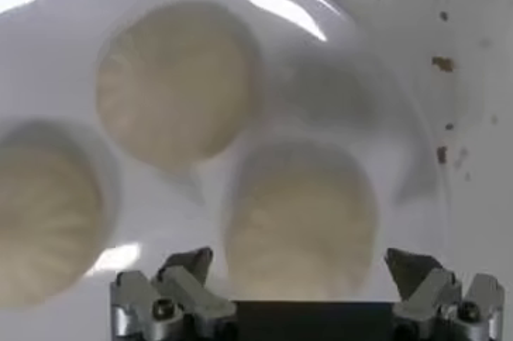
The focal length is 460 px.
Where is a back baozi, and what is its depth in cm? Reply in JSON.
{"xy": [299, 224], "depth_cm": 25.5}
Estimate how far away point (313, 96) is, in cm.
25.5
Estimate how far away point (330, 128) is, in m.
0.259
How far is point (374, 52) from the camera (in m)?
0.264
